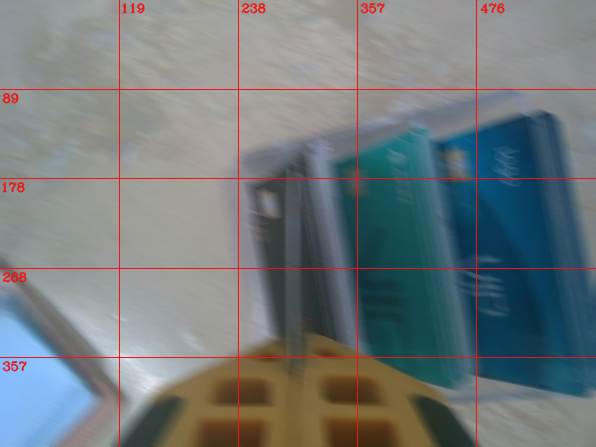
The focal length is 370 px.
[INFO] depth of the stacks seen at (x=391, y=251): 13.4 cm
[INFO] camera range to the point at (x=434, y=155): 12.2 cm
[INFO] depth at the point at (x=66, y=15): 19.5 cm
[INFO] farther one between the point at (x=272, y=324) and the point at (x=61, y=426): the point at (x=61, y=426)
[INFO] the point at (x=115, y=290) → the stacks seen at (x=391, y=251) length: 14.3 cm
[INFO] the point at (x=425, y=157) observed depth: 12.2 cm
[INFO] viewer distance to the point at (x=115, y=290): 19.0 cm
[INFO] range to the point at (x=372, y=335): 14.6 cm
